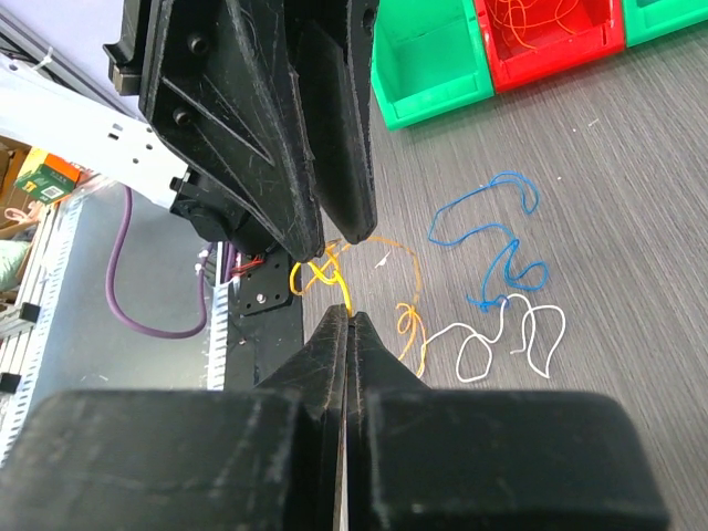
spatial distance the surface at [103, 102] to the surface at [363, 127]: 712mm
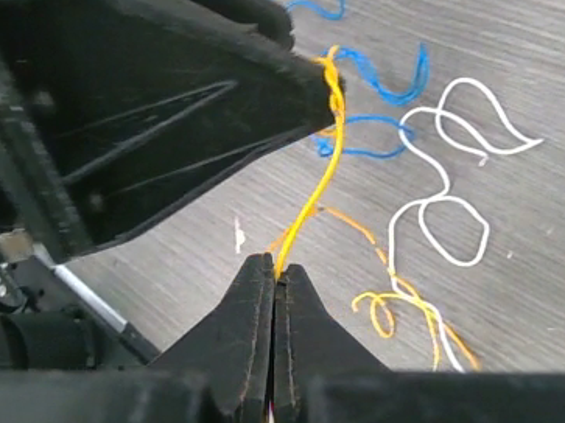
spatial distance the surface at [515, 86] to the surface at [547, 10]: 42mm
